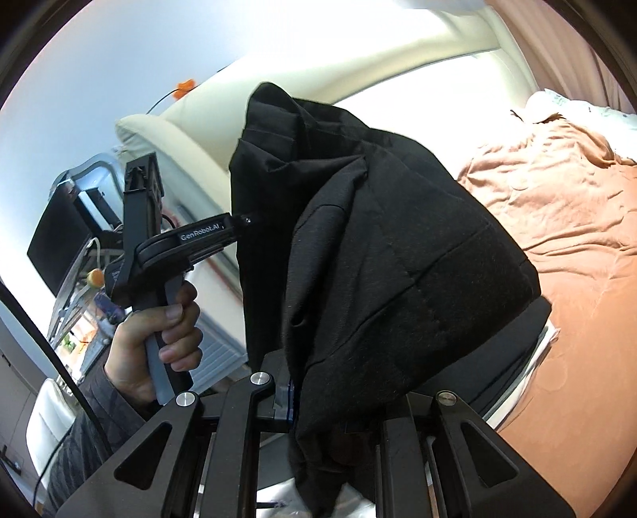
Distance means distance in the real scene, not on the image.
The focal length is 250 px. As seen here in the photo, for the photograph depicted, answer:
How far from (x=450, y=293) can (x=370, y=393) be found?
0.113ft

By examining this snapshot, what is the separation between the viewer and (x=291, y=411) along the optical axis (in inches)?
2.59

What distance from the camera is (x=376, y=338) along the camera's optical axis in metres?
0.063

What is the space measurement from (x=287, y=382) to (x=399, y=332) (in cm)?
4.0

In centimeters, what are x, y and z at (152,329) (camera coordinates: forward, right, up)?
(16.4, -13.1, -4.7)

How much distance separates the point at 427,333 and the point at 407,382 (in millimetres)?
15

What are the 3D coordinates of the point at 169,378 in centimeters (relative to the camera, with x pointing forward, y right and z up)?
(16.9, -12.3, -9.1)

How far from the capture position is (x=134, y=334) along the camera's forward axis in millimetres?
156

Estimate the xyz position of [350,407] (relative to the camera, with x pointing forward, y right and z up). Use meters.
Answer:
(0.062, 0.010, -0.039)

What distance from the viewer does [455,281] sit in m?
0.057

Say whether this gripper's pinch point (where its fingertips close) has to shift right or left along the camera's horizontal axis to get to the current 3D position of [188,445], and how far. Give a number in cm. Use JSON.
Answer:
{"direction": "left", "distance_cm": 3.4}

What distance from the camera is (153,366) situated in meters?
0.167

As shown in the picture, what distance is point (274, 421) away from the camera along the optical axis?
0.202 feet

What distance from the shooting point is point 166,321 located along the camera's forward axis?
167 mm

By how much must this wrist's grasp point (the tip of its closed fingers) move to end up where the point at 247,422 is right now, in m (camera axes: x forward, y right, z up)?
(-0.074, -0.019, -0.003)

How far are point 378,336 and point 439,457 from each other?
0.040m

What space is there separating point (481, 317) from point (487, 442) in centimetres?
3.4

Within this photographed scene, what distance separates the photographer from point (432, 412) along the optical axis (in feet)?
0.199

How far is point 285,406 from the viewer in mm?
66

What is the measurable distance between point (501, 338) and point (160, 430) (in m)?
0.253

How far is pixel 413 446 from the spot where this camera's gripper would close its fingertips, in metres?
0.088
